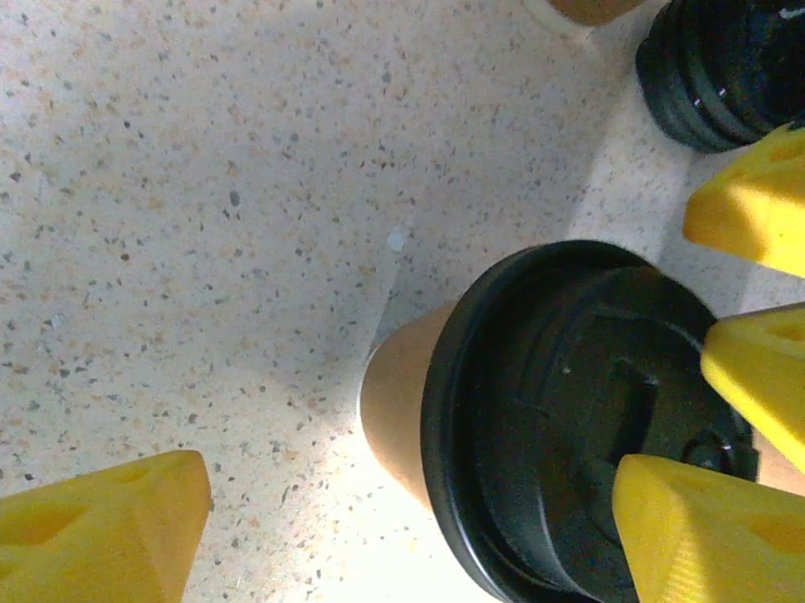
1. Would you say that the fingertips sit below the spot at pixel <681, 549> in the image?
No.
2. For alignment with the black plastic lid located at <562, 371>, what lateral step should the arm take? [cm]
3.0cm right or so.
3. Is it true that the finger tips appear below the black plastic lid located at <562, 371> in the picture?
Yes.
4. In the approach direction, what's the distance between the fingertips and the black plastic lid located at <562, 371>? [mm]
Something like 11mm.
